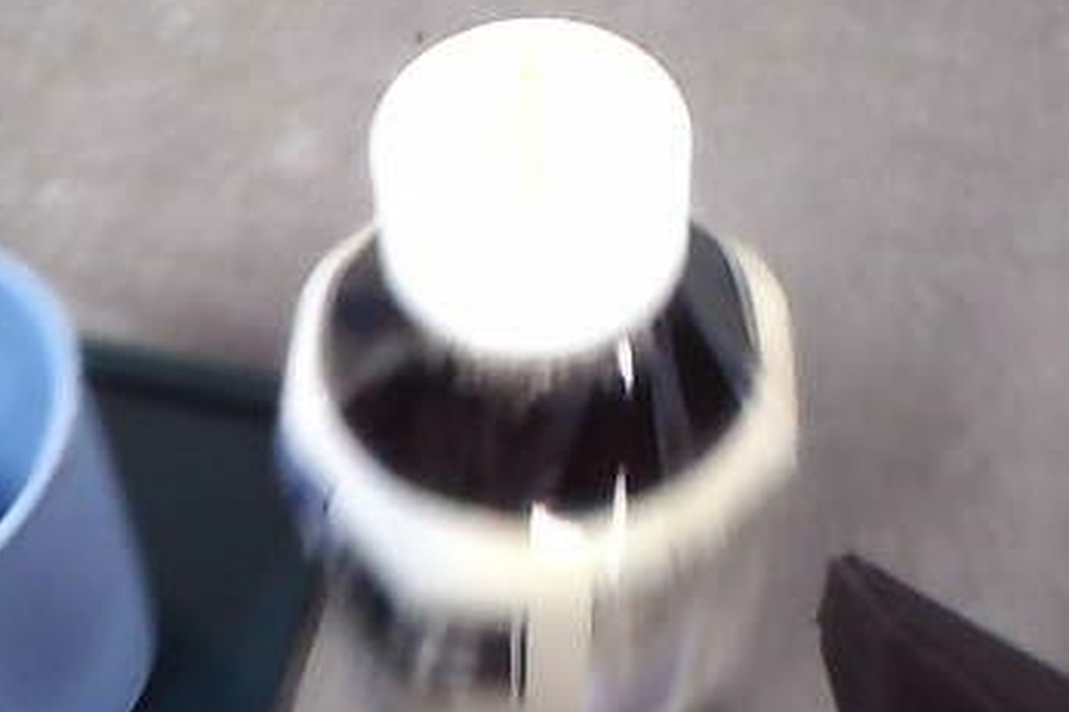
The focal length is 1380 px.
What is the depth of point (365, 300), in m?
0.16
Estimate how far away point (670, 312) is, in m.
0.15
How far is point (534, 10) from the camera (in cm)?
43.3
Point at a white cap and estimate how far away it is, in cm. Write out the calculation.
Location: (531, 140)
Endpoints: (529, 20), (529, 359)
Size in the image = 359 − 20 = 339 px
Actual size ≈ 3.4 cm
Distance from the camera = focal length × actual size / size in the image = 1380 × 3.4 / 339 = 13.8 cm
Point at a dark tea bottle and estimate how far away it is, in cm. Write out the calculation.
Location: (540, 392)
Endpoints: (284, 406), (755, 516)
Size in the image = √((755 − 284)² + (516 − 406)²) = 484 px
Actual size ≈ 5.4 cm
Distance from the camera = focal length × actual size / size in the image = 1380 × 5.4 / 484 = 15.4 cm
